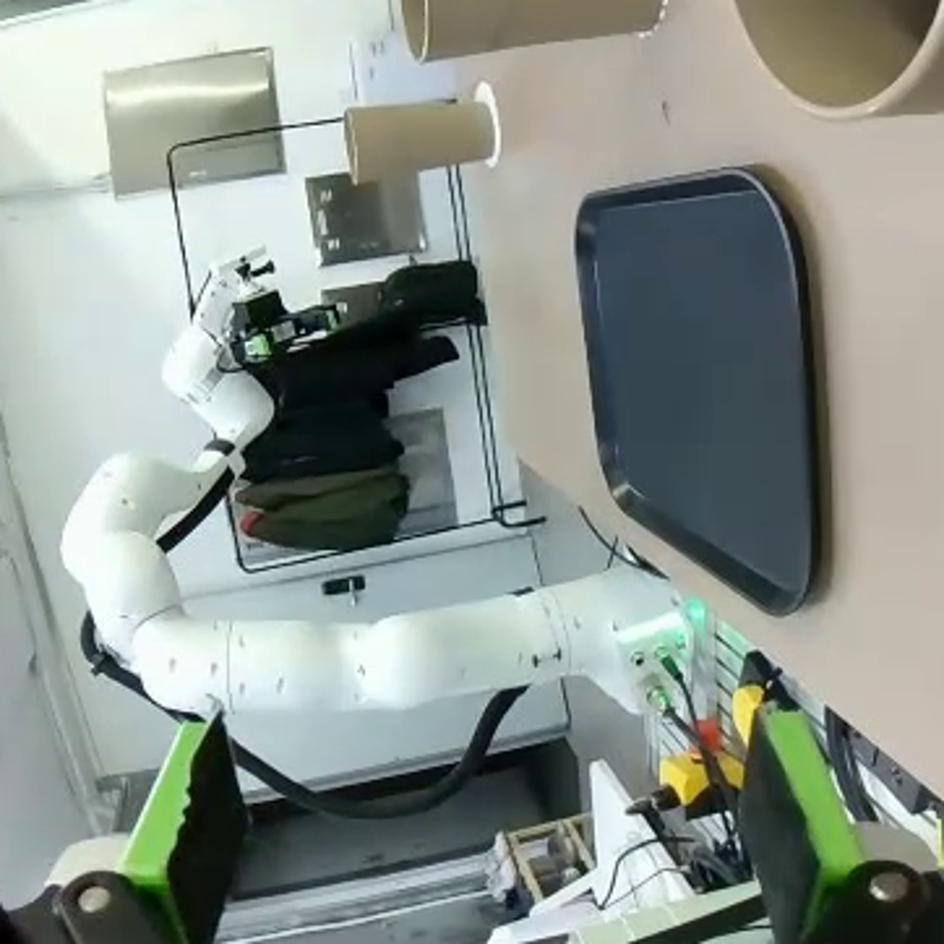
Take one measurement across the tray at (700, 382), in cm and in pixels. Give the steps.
Physical span ≈ 26.5 cm
Opposite edges: (682, 178), (727, 582)
Apparent span = √((727 − 682)² + (582 − 178)²) = 406 px
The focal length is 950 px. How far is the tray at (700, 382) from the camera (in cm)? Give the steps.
Distance from the camera = focal length × physical span / apparent span = 950 × 26.5 / 406 = 62.0 cm
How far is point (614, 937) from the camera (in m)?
0.784
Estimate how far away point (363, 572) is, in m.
4.546
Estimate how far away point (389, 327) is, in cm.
407.6
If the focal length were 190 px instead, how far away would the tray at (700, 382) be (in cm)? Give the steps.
Distance from the camera = focal length × physical span / apparent span = 190 × 26.5 / 406 = 12.4 cm
